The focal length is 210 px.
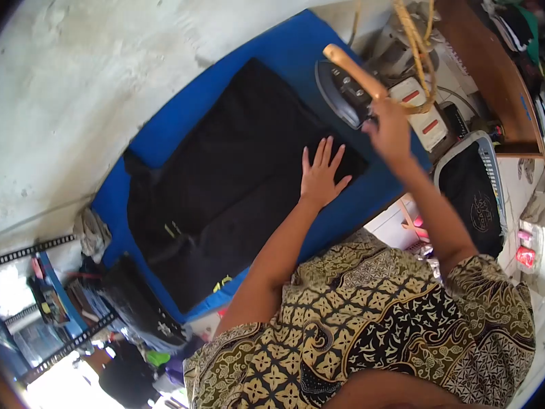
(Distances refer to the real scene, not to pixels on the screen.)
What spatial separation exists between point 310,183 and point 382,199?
21.0 centimetres

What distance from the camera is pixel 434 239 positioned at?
274 mm

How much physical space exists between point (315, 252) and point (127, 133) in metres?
0.64

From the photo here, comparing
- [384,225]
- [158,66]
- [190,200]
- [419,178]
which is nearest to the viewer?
[419,178]

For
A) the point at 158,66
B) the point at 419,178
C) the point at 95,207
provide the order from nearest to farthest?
the point at 419,178, the point at 158,66, the point at 95,207

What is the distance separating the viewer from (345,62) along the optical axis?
0.35 m

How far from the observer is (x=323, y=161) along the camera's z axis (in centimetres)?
47.6

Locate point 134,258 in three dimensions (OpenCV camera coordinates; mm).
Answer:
(-486, 194, 606)

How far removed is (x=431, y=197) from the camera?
268 mm

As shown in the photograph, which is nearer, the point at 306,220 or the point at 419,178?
the point at 419,178

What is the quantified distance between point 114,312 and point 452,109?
6.710 ft

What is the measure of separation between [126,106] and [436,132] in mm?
878

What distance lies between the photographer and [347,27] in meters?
0.50

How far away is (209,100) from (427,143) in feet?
2.06

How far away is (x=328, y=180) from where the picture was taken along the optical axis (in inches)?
18.57

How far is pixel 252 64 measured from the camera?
18.22 inches

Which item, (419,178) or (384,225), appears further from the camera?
(384,225)

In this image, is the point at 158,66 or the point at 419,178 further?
the point at 158,66

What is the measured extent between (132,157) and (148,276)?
0.40 meters

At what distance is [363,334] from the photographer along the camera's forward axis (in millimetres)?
167

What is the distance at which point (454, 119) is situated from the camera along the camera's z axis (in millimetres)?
819

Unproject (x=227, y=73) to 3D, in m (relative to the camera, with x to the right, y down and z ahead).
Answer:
(-0.122, -0.347, 0.470)

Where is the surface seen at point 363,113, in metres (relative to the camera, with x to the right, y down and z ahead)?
(0.218, -0.216, 0.434)
